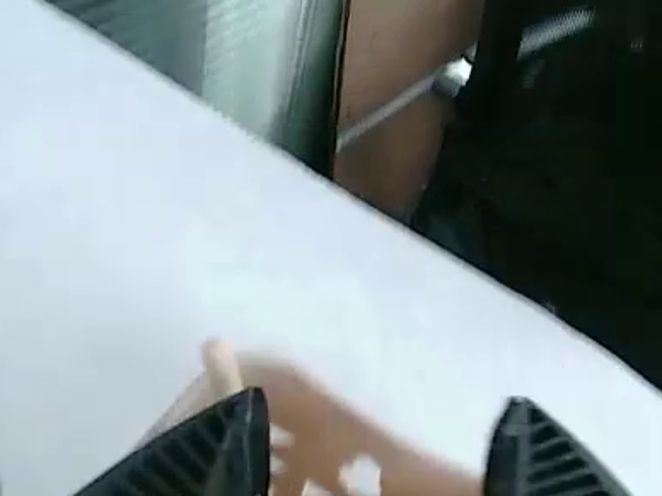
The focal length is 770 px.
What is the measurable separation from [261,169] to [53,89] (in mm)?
144

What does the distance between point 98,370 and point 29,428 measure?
0.040 metres

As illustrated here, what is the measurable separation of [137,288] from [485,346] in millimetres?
187

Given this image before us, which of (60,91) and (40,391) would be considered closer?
(40,391)

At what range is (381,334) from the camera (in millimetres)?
404

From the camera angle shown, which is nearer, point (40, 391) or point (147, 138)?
point (40, 391)

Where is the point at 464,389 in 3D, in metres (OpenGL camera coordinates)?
(0.068, -0.072, -0.390)

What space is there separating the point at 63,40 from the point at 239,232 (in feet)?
0.679

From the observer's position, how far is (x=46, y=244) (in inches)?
15.75

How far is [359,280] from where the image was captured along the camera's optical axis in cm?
42.8

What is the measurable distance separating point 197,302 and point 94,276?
54 millimetres

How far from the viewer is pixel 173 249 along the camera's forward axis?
41.5cm

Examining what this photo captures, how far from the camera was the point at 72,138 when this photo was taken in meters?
0.460

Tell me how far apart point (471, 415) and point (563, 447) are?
0.274 metres

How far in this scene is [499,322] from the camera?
0.428 meters

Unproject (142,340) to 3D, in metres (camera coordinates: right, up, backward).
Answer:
(-0.092, -0.045, -0.371)

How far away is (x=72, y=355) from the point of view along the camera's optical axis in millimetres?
357

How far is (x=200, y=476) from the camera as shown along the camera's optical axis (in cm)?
10.7

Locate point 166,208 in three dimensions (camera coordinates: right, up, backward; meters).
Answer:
(-0.094, 0.022, -0.435)

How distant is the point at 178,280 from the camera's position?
0.401 meters
